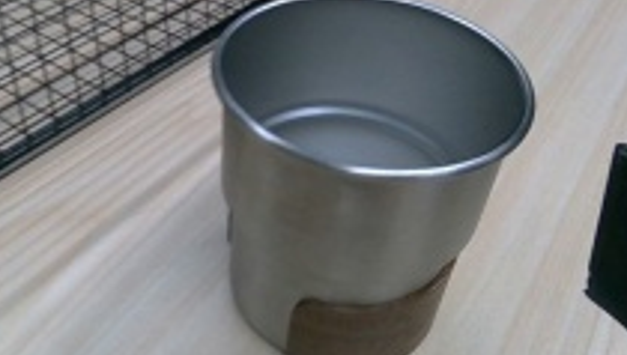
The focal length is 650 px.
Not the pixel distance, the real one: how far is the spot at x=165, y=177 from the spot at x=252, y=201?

9.7 centimetres

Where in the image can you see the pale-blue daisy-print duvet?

I can't answer that: there isn't a pale-blue daisy-print duvet in the photo.

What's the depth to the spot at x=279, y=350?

Around 19.7 centimetres.

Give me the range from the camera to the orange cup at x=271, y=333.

I can't spot any orange cup.

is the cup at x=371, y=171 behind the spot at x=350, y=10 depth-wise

no

